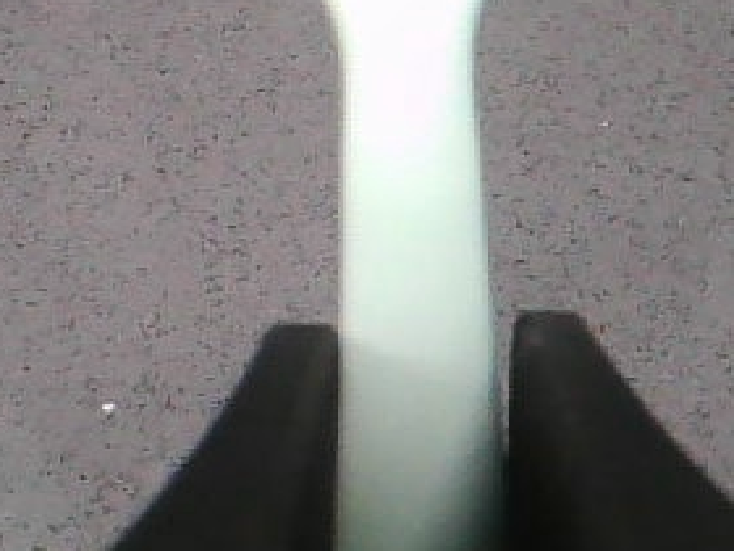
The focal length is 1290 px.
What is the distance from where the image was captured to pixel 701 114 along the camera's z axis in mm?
553

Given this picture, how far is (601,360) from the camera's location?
0.11 metres

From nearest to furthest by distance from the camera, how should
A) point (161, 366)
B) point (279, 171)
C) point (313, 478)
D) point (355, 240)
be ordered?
point (313, 478)
point (355, 240)
point (161, 366)
point (279, 171)

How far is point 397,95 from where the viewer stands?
129 millimetres

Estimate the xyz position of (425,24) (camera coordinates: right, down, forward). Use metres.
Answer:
(0.006, -0.025, 0.131)

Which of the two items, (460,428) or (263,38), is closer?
(460,428)

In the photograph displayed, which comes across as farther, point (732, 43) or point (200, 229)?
point (732, 43)

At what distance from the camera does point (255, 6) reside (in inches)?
23.23

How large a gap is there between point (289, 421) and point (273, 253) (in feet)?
1.38

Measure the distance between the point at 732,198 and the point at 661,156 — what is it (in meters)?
0.03

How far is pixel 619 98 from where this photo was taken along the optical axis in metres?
0.56

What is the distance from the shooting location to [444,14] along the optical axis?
0.429 ft

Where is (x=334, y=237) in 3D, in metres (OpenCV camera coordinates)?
(-0.013, -0.015, 0.523)

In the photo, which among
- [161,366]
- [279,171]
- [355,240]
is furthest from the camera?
[279,171]

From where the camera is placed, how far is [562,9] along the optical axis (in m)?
0.59

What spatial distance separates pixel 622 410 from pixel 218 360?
0.40 m

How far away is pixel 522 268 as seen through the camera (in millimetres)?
512

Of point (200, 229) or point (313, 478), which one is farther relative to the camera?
point (200, 229)

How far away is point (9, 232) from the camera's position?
0.52 metres

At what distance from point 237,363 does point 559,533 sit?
0.41 metres

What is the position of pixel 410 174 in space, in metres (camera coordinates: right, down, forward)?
(0.004, -0.010, 0.125)

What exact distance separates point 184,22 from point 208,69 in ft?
0.11

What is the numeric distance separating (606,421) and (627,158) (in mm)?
456
